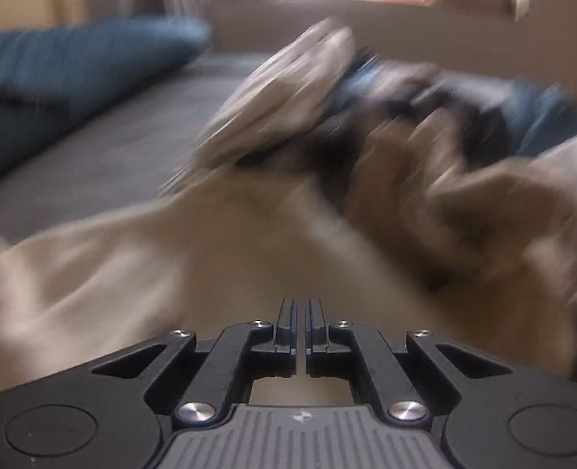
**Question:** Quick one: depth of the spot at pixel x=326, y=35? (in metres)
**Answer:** 0.422

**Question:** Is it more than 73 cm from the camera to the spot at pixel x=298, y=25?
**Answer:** Yes

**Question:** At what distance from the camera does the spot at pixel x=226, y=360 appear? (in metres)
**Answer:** 0.079

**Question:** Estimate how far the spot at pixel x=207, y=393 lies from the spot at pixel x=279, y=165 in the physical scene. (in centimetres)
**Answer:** 25.9

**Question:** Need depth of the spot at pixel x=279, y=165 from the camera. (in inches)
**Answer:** 12.1

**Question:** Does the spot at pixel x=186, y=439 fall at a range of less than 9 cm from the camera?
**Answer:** Yes

